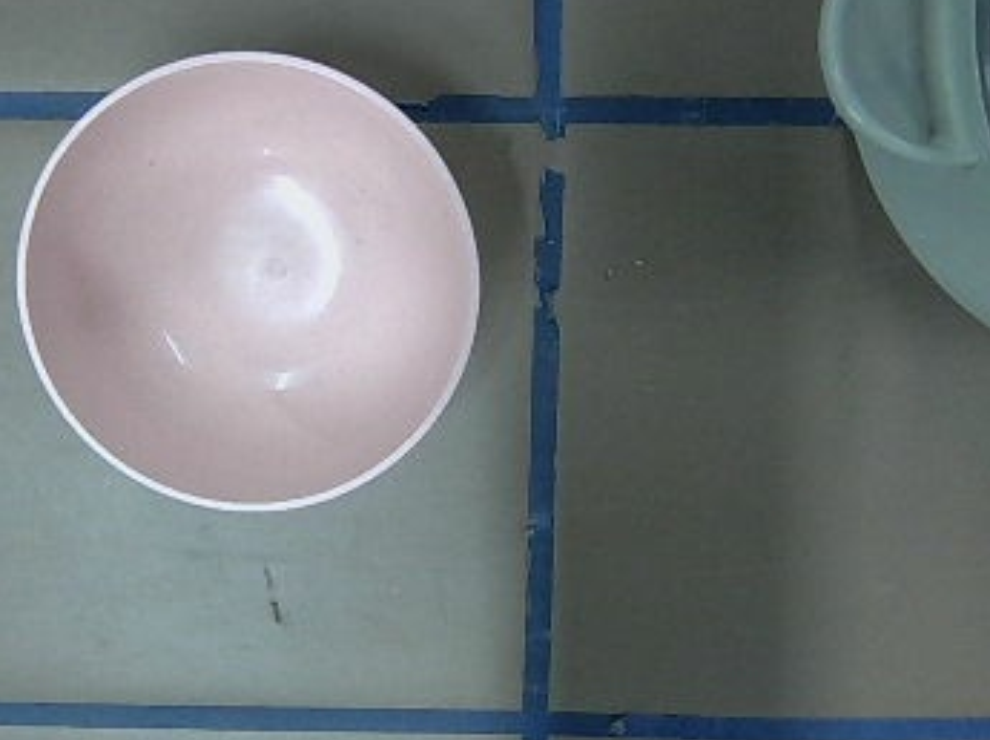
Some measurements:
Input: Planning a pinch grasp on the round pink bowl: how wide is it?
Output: It's about 148 mm across.
